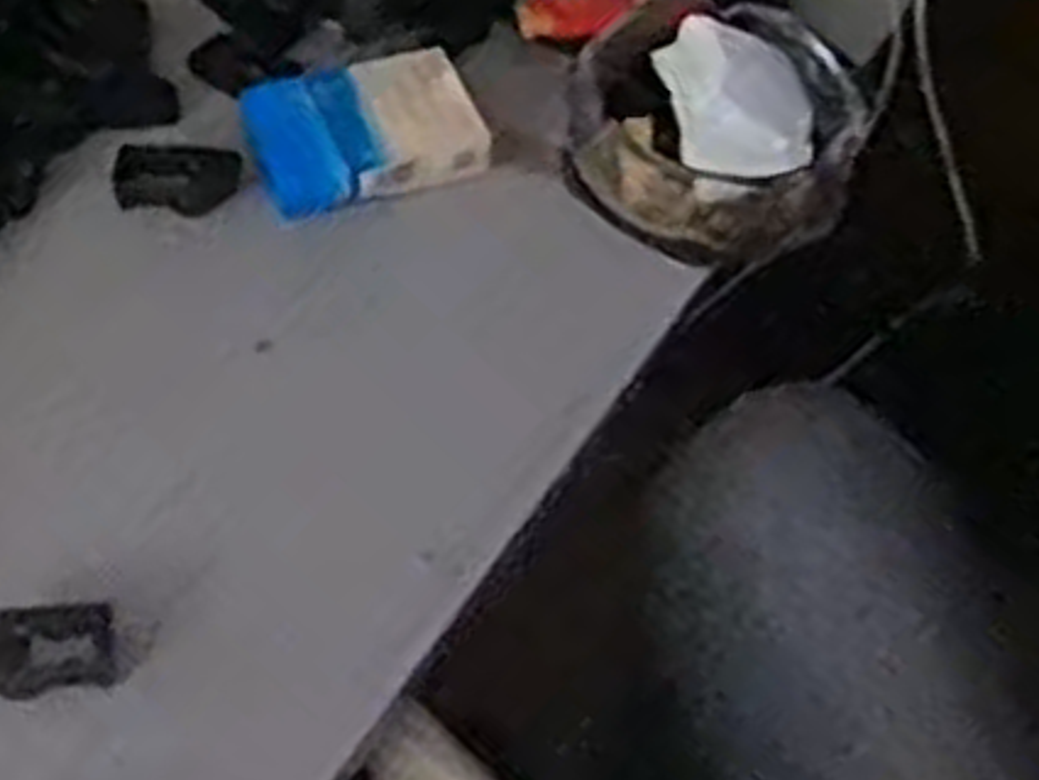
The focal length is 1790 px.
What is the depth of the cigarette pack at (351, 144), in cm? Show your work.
Opposite edges: (250, 158), (475, 103)
True span: about 9.5 cm
Span in pixels = sqrt((475 - 250)^2 + (158 - 103)^2) = 232 px
Depth = focal length * true span / span in pixels = 1790 * 9.5 / 232 = 73.3 cm
